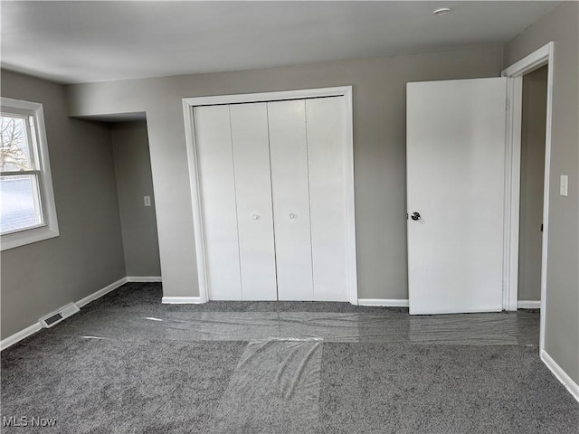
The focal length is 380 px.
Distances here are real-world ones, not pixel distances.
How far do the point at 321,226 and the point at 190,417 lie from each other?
6.53ft

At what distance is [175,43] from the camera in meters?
2.58

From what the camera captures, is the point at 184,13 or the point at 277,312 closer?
the point at 184,13

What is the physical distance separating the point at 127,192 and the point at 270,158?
1.98m

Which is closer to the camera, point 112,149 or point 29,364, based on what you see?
point 29,364

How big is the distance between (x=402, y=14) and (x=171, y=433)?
8.70 ft

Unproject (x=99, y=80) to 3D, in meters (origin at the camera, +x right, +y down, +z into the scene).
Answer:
(-1.78, -1.28, 3.54)

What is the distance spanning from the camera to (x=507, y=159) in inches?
118

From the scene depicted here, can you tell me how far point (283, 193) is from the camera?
141 inches

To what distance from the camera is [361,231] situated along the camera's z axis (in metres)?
3.44

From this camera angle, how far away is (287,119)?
347 cm

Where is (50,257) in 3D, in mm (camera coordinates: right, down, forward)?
(-2177, 366, 3451)

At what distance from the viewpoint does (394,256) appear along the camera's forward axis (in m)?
3.42

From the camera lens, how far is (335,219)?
11.6 feet

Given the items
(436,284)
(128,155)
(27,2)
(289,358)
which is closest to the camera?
(27,2)

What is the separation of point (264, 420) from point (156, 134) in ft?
8.90

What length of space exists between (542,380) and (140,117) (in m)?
4.02

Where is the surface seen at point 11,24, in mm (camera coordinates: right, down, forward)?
(-1546, -1068, 2107)

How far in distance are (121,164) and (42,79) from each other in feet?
3.99

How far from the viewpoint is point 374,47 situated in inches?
115

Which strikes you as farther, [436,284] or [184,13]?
[436,284]

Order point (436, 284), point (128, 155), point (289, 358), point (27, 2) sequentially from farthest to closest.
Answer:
1. point (128, 155)
2. point (436, 284)
3. point (289, 358)
4. point (27, 2)

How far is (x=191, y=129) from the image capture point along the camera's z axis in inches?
140
